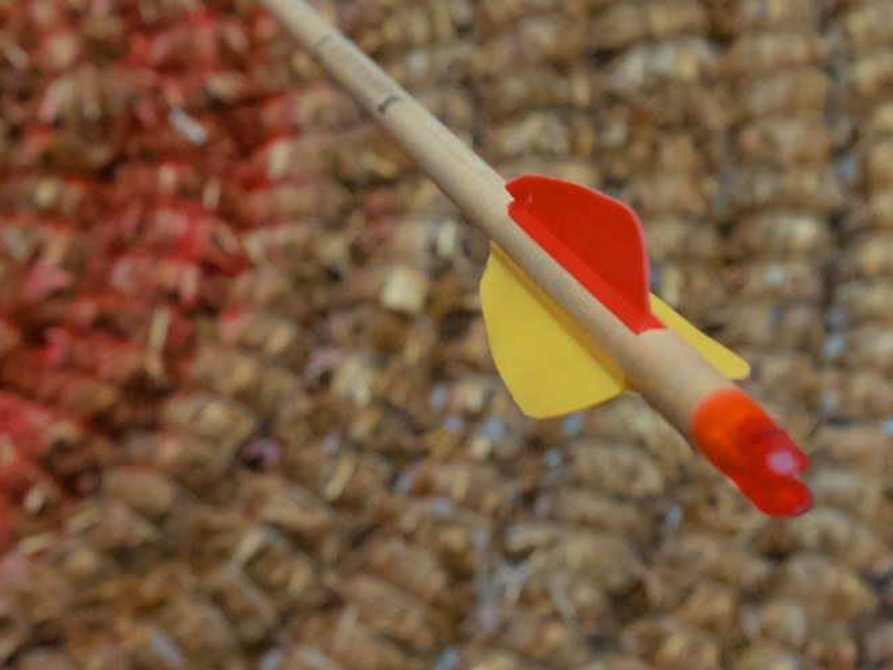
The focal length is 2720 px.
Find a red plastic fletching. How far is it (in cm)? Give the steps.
Position in the image: (589, 242)
Endpoints: (524, 173), (658, 326)
Size in the image = √((658 - 524)² + (326 - 173)²) = 203 px
Physical size ≈ 3.4 cm
Depth = focal length × physical size / size in the image = 2720 × 3.4 / 203 = 45.6 cm
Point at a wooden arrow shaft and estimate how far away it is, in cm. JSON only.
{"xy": [459, 177], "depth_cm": 46.6}
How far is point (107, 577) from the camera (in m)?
0.519
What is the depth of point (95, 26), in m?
0.543
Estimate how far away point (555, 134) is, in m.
0.533
